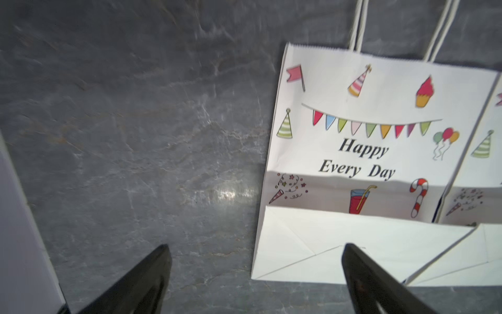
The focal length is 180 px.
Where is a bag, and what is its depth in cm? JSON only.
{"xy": [375, 120], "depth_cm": 18.4}
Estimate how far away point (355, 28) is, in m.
0.159
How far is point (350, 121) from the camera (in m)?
0.184
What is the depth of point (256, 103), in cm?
17.6
